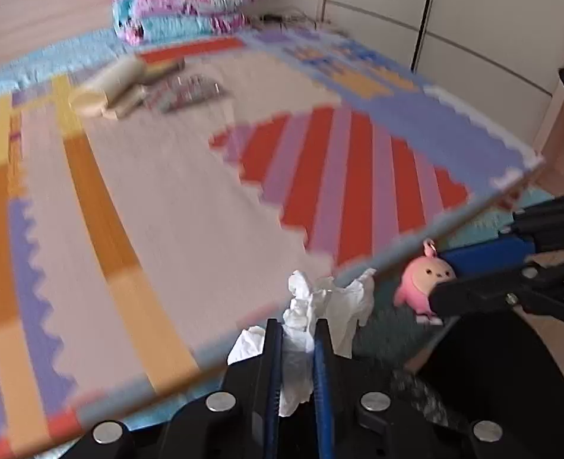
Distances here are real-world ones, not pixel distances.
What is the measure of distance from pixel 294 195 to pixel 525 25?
1.73m

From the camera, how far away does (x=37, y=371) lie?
155 millimetres

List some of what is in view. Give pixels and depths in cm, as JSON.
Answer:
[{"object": "crumpled white tissue", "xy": [320, 310], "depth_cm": 12.4}]

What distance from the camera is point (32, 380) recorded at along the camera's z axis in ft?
0.49

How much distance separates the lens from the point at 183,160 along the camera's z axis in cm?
29.6

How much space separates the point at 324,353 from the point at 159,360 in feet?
0.37

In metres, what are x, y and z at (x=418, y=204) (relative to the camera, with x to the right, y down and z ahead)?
(0.111, -0.021, 0.282)

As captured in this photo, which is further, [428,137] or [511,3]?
[511,3]

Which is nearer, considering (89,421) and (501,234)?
(89,421)

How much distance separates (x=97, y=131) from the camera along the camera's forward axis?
323 millimetres

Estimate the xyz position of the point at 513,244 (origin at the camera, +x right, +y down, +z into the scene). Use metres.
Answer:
(0.120, 0.007, 0.162)

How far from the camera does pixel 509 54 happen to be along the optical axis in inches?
53.36

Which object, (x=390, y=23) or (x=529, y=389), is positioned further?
(x=390, y=23)

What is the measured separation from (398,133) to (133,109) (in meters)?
0.28

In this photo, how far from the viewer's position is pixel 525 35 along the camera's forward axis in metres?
1.24

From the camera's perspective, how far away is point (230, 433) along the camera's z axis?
71 mm

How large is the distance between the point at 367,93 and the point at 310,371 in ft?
1.30

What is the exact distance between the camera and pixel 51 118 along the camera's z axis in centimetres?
34.0
